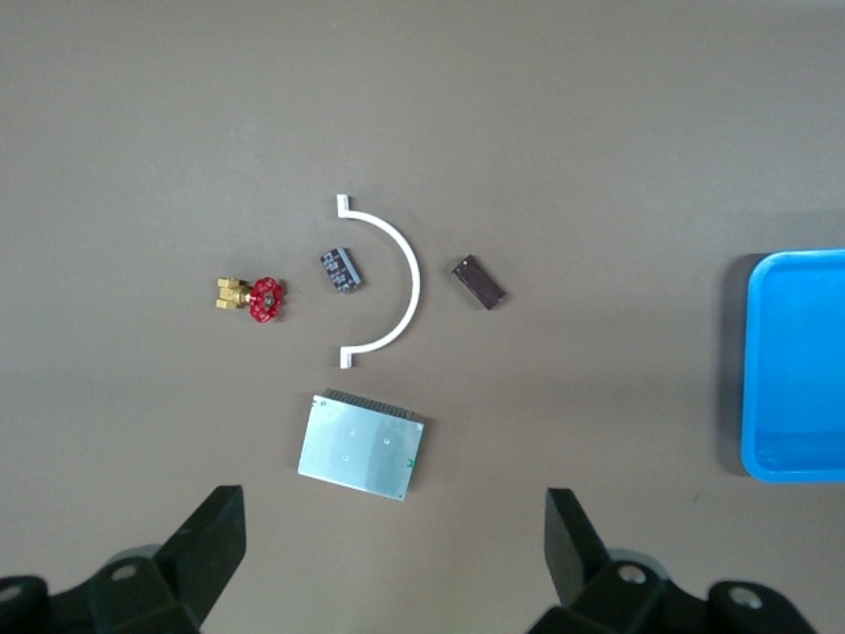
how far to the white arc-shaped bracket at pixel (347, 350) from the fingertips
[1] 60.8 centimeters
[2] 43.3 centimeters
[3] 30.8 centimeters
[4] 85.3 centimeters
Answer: 2
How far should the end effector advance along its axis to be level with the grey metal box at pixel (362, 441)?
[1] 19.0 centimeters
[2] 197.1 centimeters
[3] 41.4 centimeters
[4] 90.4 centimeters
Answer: 3
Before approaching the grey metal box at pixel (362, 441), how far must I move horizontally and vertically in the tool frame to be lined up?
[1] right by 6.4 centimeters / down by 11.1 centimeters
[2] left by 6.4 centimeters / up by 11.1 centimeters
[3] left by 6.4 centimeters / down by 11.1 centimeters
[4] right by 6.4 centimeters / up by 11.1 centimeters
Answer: 3
